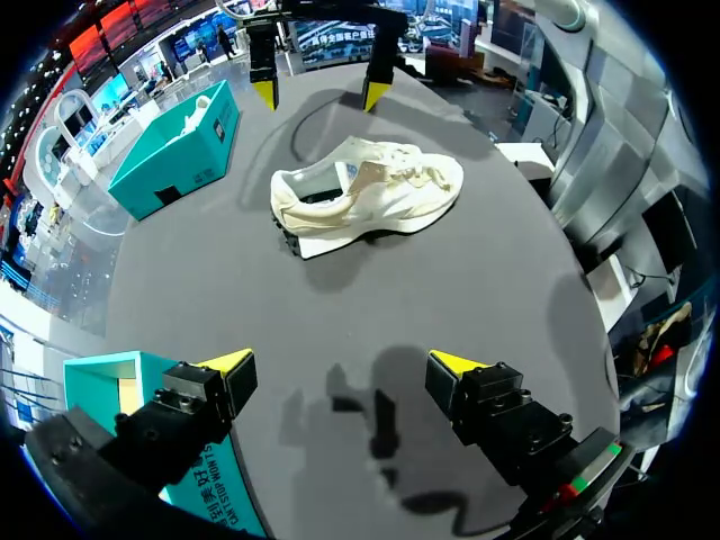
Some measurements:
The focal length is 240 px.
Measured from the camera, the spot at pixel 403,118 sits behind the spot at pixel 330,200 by 15 cm.
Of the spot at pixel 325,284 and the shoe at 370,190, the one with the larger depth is the spot at pixel 325,284.
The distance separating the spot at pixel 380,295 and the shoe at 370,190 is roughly 13 cm.
